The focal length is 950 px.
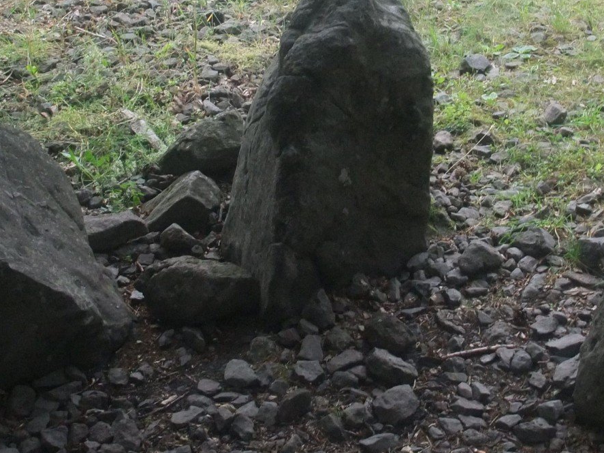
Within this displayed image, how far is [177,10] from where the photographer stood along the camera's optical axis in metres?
5.35

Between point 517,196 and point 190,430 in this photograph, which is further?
point 517,196

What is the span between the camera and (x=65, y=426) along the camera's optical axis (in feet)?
8.46

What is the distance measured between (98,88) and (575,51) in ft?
7.70

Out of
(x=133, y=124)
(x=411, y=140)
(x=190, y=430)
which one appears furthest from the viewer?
(x=133, y=124)

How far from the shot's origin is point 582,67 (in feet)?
14.8

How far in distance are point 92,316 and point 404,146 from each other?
106 centimetres

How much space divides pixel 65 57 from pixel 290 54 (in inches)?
89.3

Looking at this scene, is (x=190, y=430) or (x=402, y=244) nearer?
(x=190, y=430)

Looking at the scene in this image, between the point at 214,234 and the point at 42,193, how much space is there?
24.0 inches

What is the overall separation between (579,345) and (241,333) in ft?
3.21

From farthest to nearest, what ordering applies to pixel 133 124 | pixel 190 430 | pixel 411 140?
pixel 133 124 > pixel 411 140 > pixel 190 430

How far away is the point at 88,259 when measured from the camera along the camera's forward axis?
9.49 ft

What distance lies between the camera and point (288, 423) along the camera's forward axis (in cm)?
254

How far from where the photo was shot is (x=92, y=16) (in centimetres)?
527

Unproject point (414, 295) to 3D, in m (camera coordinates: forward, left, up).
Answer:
(2.98, -0.35, -0.21)

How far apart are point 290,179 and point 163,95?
5.70 ft

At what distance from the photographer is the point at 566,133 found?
3852mm

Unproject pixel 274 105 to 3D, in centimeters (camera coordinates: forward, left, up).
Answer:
(287, 8, 37)

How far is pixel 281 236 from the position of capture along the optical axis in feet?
9.32

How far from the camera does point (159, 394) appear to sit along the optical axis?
8.77 ft

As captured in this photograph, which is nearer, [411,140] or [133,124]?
[411,140]

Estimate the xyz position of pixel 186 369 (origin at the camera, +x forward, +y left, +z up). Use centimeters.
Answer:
(276, 32, -39)
